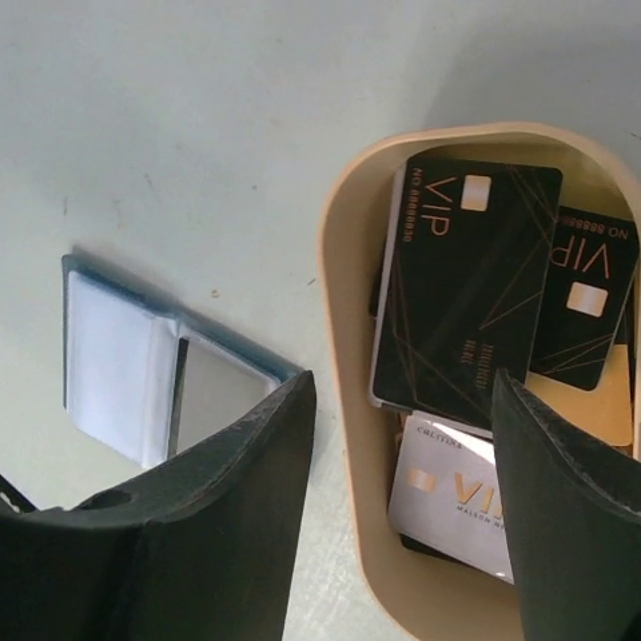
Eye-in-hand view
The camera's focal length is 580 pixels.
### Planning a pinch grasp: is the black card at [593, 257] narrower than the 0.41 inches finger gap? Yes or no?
no

